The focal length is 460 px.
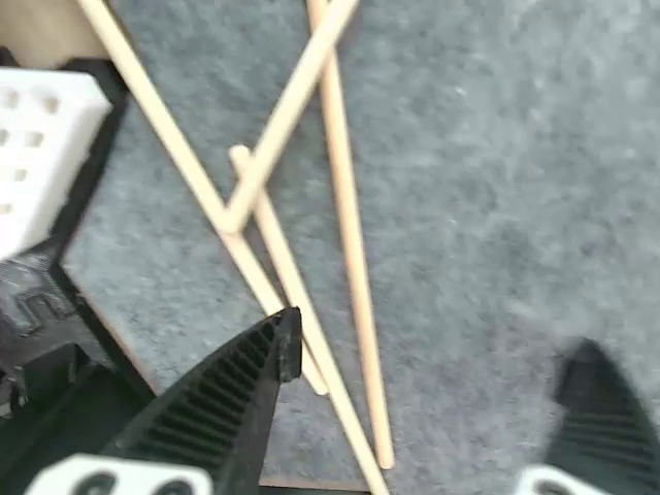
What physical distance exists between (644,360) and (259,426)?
13.6cm

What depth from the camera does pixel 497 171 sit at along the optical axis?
137 mm

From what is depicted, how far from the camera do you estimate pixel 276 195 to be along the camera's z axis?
0.459ft

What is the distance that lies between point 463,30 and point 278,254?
0.08 meters

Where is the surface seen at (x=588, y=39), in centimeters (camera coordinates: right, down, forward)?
(6.7, -5.6, 12.6)

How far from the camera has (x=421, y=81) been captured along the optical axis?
0.13 m

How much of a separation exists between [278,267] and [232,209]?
0.02 metres

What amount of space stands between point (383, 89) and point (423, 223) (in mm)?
41

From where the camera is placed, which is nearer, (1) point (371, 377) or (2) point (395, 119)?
(2) point (395, 119)

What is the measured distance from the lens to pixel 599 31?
125 mm

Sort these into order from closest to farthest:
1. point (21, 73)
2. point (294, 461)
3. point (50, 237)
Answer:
point (21, 73) < point (50, 237) < point (294, 461)

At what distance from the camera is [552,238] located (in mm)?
144

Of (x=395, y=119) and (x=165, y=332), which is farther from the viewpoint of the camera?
(x=165, y=332)

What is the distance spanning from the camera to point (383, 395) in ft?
0.53

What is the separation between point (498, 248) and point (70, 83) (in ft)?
0.42

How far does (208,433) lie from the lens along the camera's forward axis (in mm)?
85

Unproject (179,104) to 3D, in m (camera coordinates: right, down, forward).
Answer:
(-0.045, -0.040, 0.131)

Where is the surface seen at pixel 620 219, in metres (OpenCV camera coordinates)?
(0.085, -0.009, 0.142)

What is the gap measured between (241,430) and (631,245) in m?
0.13

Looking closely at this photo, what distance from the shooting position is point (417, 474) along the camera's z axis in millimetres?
174

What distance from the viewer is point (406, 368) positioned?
15.9 cm

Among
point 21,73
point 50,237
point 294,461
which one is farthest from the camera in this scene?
point 294,461

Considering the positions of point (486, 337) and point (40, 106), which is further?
point (486, 337)
